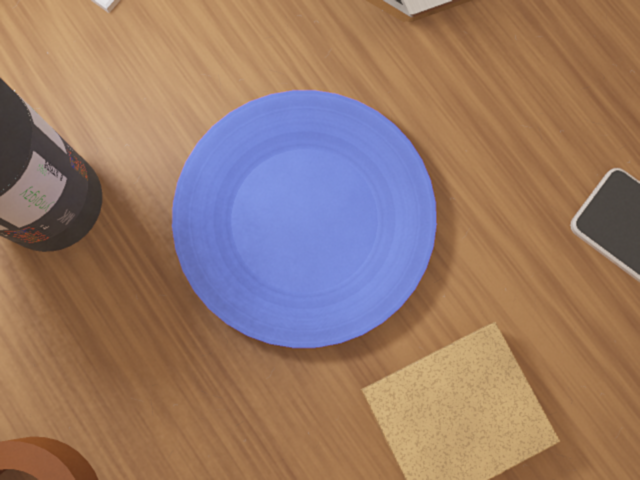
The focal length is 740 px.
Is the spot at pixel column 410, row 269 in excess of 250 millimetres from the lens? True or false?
True
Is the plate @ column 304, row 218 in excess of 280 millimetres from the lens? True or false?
True
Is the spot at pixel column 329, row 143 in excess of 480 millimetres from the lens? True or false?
True
